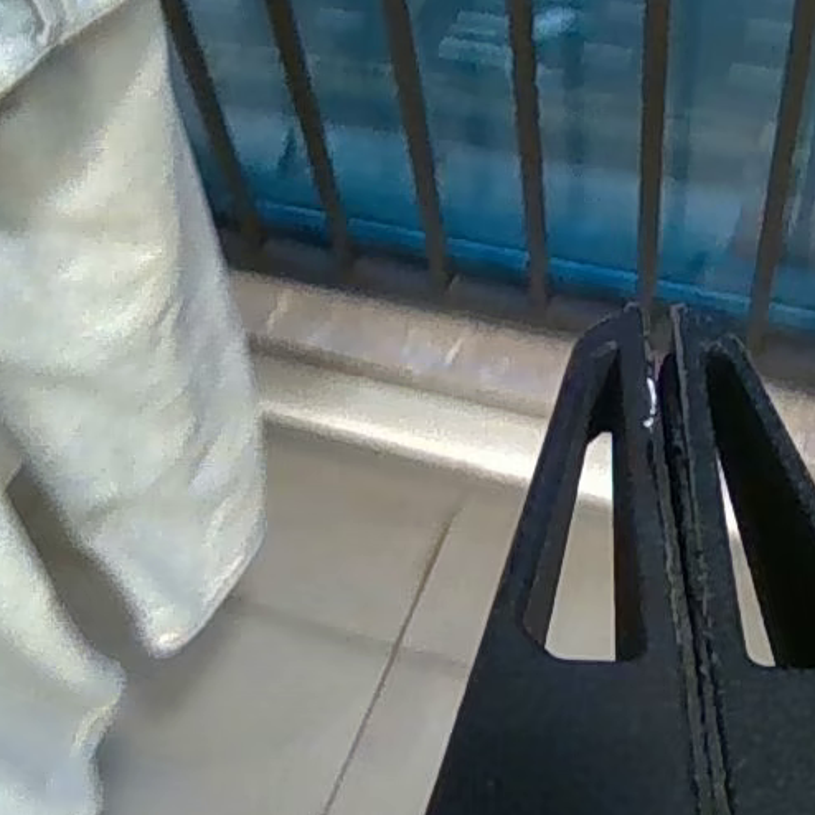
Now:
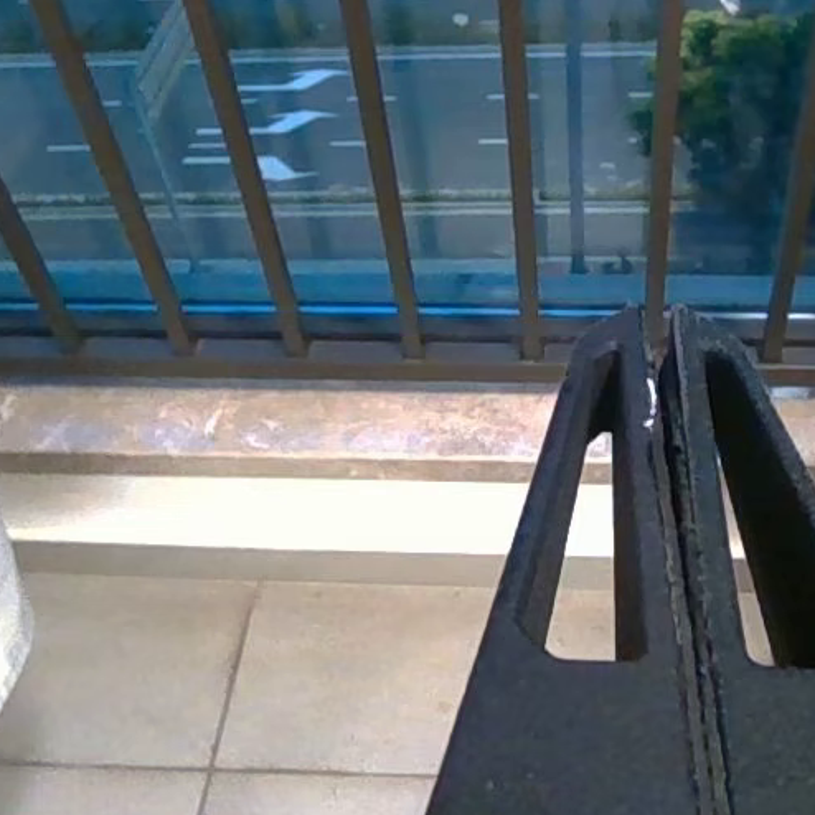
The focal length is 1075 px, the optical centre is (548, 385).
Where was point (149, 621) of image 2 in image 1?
[362, 508]
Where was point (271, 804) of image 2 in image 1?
[440, 689]
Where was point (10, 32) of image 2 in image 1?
out of view
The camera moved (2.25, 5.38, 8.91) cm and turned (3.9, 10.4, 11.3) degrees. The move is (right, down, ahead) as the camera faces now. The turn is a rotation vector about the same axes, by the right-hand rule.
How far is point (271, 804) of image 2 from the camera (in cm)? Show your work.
In image 1: (440, 689)
Lens distortion: small
Corrected for the turn = (440, 689) rotated by (-3.9, -10.4, -11.3) degrees = (307, 816)
Parallax in x = 307 − 271 = 36 px
Pixels from centre = 307 − 548 = -241 px
Depth = (focal length × move right − pixels from centre × move ahead) / parallax = (1075 × 2.25 − (-241) × 8.91) / 36 = (2418.75 − (-2147.31)) / 36 = 4566.06 / 36 = 126.8 cm
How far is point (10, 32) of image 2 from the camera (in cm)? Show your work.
In image 1: out of view, so can't triangulate
Estimated depth ≈ 95.5 cm
